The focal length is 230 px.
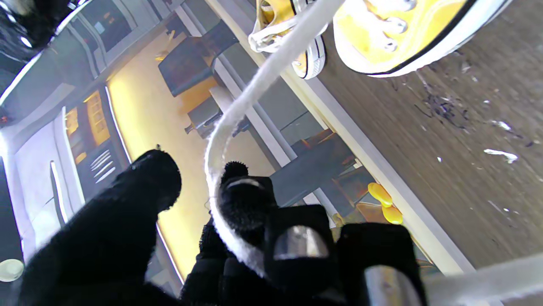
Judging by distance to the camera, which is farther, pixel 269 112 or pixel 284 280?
pixel 269 112

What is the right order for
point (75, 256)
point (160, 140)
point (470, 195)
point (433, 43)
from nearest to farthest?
point (75, 256) < point (433, 43) < point (470, 195) < point (160, 140)

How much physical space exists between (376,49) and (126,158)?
709 millimetres

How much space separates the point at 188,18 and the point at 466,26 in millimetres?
768

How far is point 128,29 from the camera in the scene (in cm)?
75.9

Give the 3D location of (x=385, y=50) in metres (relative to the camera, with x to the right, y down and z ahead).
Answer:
(0.073, -0.068, 0.137)

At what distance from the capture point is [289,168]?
0.514 m

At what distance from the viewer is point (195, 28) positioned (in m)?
0.676

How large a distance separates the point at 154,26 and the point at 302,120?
22.78 inches

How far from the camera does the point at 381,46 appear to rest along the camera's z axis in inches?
5.44

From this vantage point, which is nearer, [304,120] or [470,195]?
[470,195]

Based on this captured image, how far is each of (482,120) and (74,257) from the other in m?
0.238

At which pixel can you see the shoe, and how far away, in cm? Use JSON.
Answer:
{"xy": [394, 38], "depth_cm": 12.5}

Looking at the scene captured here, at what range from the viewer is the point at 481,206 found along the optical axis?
0.763 ft

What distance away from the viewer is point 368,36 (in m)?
0.142

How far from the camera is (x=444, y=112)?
200mm

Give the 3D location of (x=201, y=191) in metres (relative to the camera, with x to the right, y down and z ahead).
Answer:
(-0.154, 0.067, 0.578)

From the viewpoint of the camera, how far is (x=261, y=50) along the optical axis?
12.90 inches
